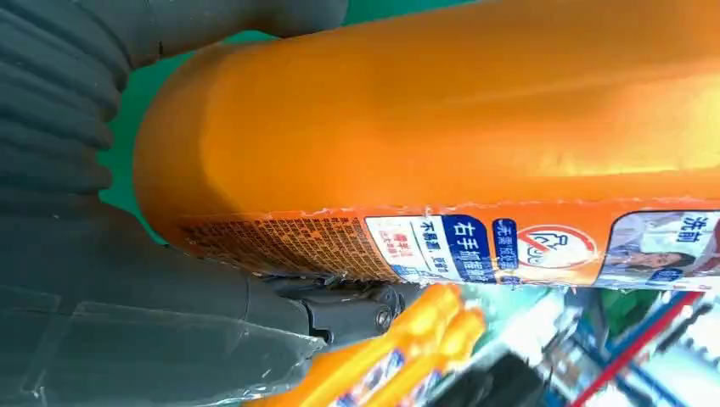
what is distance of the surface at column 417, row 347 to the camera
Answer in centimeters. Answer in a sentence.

The camera is separated from the surface at column 417, row 347 by 38.5 centimeters.

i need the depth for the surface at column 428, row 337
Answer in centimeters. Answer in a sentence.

From the viewpoint of this photo, the surface at column 428, row 337 is 38.4 centimeters away.

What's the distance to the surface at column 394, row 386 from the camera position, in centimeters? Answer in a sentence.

The distance from the camera to the surface at column 394, row 386 is 45.3 centimeters.

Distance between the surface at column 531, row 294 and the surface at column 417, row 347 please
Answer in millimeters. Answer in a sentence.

Measured point to point, the surface at column 531, row 294 and the surface at column 417, row 347 are 420 millimeters apart.

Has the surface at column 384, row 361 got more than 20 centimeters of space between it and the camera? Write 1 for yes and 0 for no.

1

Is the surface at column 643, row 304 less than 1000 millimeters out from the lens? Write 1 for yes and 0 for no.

0

